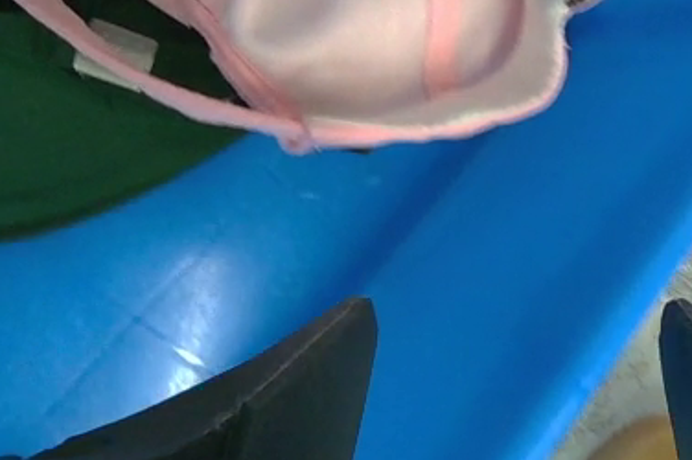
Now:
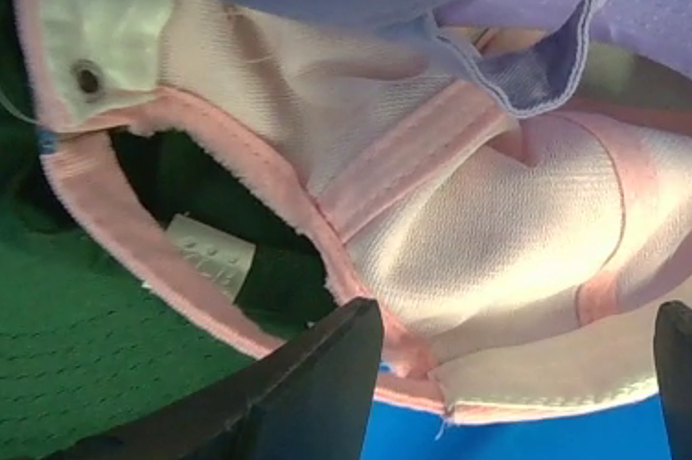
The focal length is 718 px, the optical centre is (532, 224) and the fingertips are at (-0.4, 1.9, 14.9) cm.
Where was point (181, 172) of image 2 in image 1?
out of view
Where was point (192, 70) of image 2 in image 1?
out of view
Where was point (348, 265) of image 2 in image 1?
[222, 35]
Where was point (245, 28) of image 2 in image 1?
out of view
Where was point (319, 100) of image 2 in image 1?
out of view
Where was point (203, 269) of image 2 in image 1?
[118, 54]
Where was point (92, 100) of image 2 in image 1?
out of view
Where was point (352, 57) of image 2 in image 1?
out of view
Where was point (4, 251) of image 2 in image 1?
out of view
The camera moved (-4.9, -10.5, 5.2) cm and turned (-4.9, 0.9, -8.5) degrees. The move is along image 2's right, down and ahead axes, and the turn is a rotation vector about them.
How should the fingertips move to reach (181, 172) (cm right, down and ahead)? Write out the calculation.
In image 1: out of view, so can't triangulate
Depth: about 17.3 cm
Right of the camera: about -8.6 cm
Down from the camera: about -1.3 cm
Offset = (right, down, depth) - fingertips = (-8.6, -1.3, 17.3) - (-0.4, 1.9, 14.9) = (-8.2, -3.2, 2.4) cm
Would the fingertips close on that exact spot? no
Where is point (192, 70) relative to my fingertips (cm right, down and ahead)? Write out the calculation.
In image 1: out of view, so can't triangulate
Depth: about 16.3 cm
Right of the camera = (x - centre x) * depth / focal length = (192 - 532) * 16.3 / 718 = -7.7 cm
Down from the camera = (y - centre y) * depth / focal length = (70 - 224) * 16.3 / 718 = -3.5 cm
Offset = (right, down, depth) - fingertips = (-7.7, -3.5, 16.3) - (-0.4, 1.9, 14.9) = (-7.3, -5.4, 1.4) cm
Would the fingertips close on that exact spot? no
